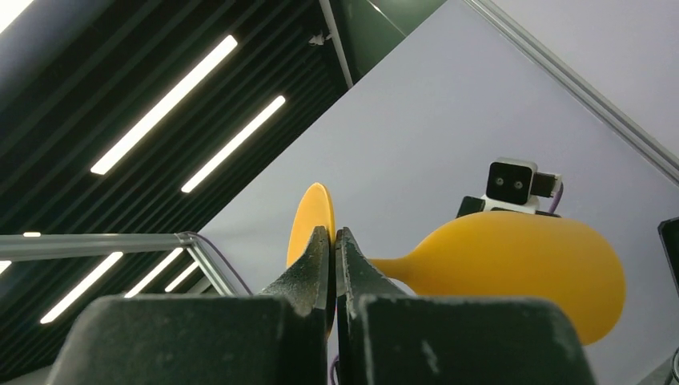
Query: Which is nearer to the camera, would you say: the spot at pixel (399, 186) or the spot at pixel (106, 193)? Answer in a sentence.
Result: Pretty sure it's the spot at pixel (399, 186).
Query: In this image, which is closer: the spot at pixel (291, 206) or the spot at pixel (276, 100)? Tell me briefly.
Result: Should be the spot at pixel (291, 206).
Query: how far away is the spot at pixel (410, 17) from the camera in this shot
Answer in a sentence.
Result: The depth is 159 cm.
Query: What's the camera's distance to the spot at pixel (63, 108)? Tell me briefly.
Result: Roughly 168 cm.
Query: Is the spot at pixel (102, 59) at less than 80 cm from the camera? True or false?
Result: false
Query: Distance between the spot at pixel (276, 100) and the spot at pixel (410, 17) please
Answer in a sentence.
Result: I get 151 cm.
